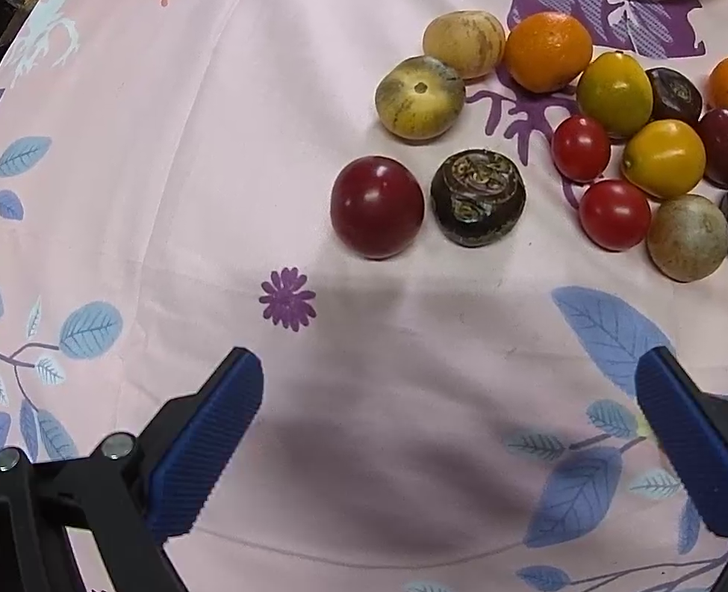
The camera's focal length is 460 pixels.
Question: For this image, is the dark brown ridged fruit at (x=479, y=195) less than 0.13 m away from the camera?
Answer: no

Question: Which is the more distant of the spot at (x=252, y=134) and the dark red plum at (x=377, y=206)?
Answer: the spot at (x=252, y=134)

Question: Is the spot at (x=293, y=57) more distant from the camera than 0.1 m?
Answer: yes

Question: closest to cam between the spot at (x=467, y=198) and the spot at (x=652, y=33)?
Answer: the spot at (x=467, y=198)

Question: Work out how far the spot at (x=302, y=173) is from the camera's viewpoint.
Answer: 0.209 m

Question: Measure the dark brown ridged fruit at (x=479, y=195) to the dark red plum at (x=377, y=206), straight line.
Answer: 0.043 m

Question: How far is the spot at (x=253, y=469) from me, looking through this camera?
Answer: 0.181 m

